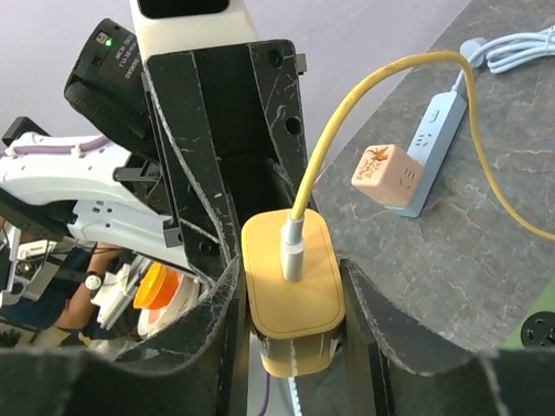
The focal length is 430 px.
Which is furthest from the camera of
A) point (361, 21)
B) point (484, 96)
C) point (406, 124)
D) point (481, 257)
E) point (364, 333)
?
point (361, 21)

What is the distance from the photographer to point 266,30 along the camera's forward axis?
2.354 ft

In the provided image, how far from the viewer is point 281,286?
0.417 ft

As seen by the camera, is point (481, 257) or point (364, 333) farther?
point (481, 257)

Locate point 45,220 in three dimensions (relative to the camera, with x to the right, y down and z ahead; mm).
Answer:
(-256, 13, 492)

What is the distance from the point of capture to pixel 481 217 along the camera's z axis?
0.449 metres

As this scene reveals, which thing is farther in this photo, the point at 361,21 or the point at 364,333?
the point at 361,21

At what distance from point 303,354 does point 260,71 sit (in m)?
0.126

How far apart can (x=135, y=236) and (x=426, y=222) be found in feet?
1.131

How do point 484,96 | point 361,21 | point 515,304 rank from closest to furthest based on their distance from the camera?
point 515,304 < point 484,96 < point 361,21

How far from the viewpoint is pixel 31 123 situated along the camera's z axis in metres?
0.490

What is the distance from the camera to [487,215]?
44.5 centimetres

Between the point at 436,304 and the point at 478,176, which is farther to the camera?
the point at 478,176

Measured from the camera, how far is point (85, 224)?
1.653 ft

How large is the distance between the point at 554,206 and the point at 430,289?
0.489 feet

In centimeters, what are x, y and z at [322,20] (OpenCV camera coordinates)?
(7.6, -31.4, 71.9)

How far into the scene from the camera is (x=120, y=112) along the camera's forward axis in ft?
0.937

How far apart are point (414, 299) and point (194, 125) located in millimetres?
370

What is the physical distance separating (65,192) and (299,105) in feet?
1.041

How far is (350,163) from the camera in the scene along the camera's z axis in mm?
724

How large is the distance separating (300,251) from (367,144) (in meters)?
0.614

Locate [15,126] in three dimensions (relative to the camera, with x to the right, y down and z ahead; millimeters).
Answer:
(-282, -88, 483)

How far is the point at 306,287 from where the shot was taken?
0.416 ft
